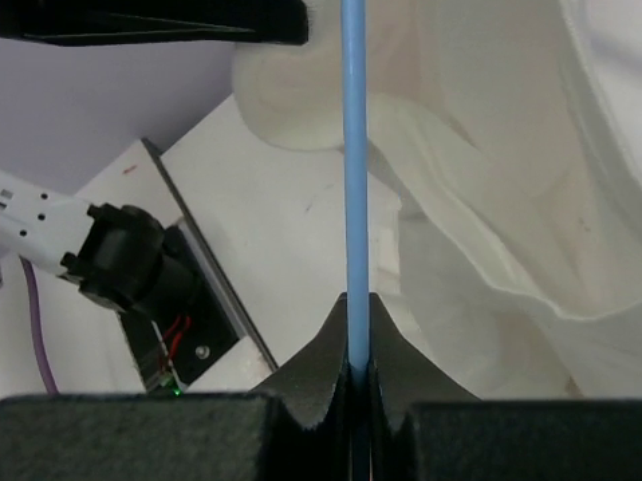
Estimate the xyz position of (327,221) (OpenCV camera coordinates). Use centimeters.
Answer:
(0.8, -2.0, 55.7)

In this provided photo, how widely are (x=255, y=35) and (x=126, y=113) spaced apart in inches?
26.02

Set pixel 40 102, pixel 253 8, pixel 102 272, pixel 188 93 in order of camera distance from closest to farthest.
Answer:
pixel 253 8
pixel 102 272
pixel 40 102
pixel 188 93

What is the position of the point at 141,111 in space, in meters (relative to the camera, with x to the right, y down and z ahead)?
(-0.251, -0.181, 0.759)

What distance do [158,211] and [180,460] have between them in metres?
0.683

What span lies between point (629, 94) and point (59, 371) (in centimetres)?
67.6

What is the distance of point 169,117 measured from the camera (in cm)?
78.4

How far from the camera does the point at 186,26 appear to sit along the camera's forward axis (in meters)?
0.152

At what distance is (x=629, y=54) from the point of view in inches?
18.84

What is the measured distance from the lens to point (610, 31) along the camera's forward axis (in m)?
0.500

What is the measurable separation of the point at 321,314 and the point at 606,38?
0.396m

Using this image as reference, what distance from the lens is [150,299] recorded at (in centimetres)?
53.6

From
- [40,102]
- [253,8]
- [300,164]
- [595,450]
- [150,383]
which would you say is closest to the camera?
[595,450]

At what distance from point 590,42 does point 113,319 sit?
0.606 meters

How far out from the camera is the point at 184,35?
6.11 inches

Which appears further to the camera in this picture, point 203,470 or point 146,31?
point 146,31

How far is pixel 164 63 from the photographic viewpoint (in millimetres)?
732

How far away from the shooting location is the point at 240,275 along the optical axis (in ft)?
1.903

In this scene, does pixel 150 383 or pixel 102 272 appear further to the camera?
pixel 150 383

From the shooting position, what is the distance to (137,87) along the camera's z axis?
73.6 cm

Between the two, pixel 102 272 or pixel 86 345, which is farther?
pixel 86 345

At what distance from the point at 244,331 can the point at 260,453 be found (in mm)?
514

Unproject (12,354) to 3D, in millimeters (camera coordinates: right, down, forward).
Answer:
(-384, 142, 691)
